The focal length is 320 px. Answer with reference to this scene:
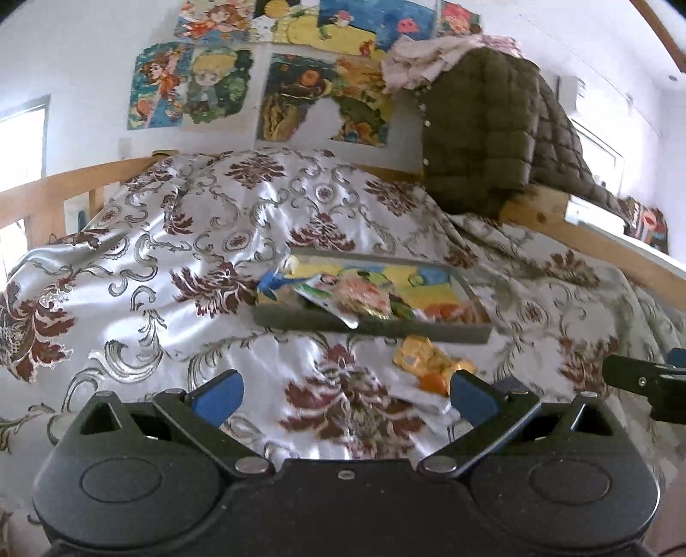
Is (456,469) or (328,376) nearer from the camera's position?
(456,469)

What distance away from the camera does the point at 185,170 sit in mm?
904

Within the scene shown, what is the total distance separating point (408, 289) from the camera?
0.612 metres

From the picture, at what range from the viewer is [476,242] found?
2.627 feet

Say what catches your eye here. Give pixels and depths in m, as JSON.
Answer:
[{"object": "yellow-orange packet", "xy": [425, 362], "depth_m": 0.403}, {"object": "shallow grey box", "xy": [377, 328], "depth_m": 0.440}, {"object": "shiny floral bedspread", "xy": [193, 257], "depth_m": 0.537}]

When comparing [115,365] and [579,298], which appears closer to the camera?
[115,365]

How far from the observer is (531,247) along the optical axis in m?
0.662

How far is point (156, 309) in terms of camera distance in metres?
0.350

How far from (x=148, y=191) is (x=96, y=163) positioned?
69.0 cm

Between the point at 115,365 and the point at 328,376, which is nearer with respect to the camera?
the point at 115,365

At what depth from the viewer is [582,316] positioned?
18.63 inches

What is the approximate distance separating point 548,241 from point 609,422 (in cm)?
72.0

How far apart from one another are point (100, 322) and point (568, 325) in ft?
2.291

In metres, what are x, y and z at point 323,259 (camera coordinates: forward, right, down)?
(0.674, -0.049, -0.078)

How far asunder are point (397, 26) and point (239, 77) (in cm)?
70.2

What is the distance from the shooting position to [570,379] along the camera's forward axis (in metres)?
0.371

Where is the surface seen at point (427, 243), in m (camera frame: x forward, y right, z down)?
(0.819, 0.211, -0.138)

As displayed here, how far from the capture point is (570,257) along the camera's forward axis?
570 mm
